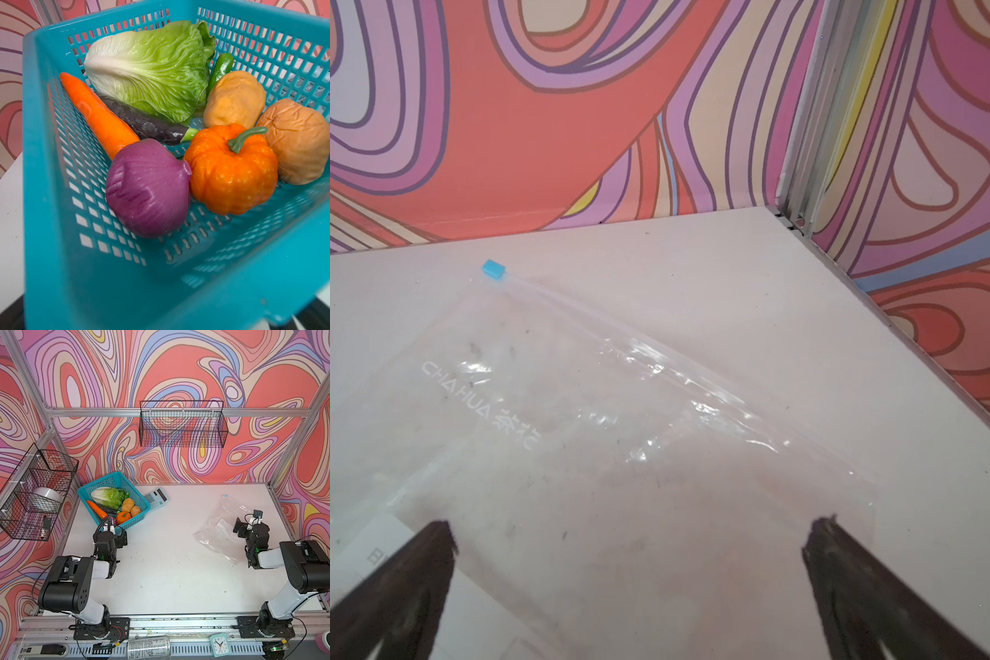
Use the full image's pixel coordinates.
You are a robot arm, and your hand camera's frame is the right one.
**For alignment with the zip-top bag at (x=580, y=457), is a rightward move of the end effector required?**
no

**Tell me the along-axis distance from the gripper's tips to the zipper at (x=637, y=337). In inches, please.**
In the gripper's forward direction, the gap from the tips to the zipper at (x=637, y=337) measures 7.0 inches.

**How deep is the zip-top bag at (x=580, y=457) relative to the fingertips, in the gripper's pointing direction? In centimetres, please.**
The approach-axis offset between the TCP and the zip-top bag at (x=580, y=457) is 9.2 centimetres.

